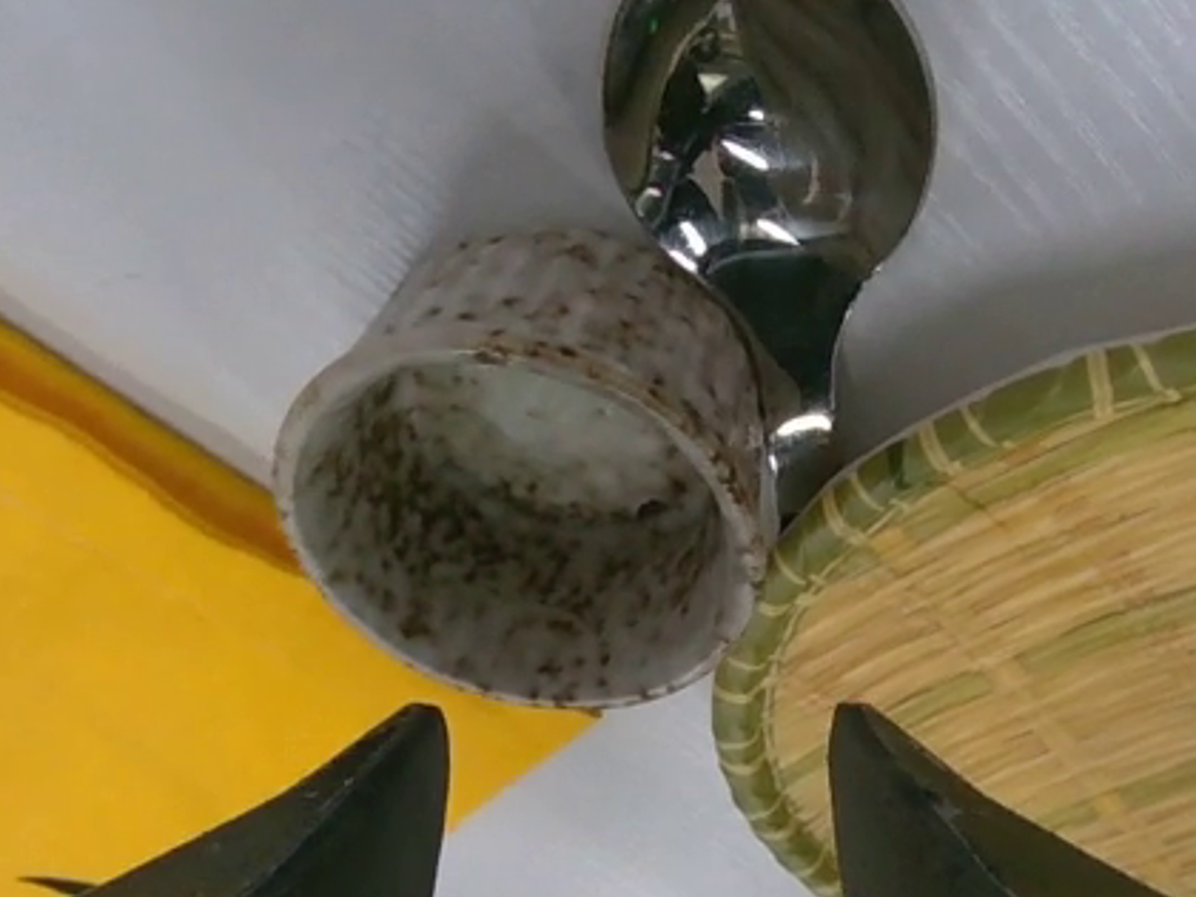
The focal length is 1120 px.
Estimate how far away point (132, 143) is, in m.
0.17
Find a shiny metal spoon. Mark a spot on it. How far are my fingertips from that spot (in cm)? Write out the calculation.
Where the fingertips would meet: pixel (635, 719), depth ≈ 14.9 cm
Shiny metal spoon: pixel (767, 103), depth ≈ 13.8 cm
Forward = object depth − fingertip depth = 13.8 − 14.9 = -1.1 cm
Right of the fingertips ≈ 1.7 cm
Down from the fingertips ≈ -7.8 cm
Total distance = √(forward² + right² + down²) = √((-1.1)² + 1.7² + (-7.8)²) = 8.1 cm
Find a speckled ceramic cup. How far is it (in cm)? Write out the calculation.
Pixel: (522, 479)
Edge pixels: (396, 649), (715, 303)
Span in the image = √((715 − 396)² + (649 − 303)²) = 471 px
True span ≈ 7.5 cm
Distance = focal length × true span / span in the image = 1120 × 7.5 / 471 = 17.8 cm
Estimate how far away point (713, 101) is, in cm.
13.9
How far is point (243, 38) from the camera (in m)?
0.15
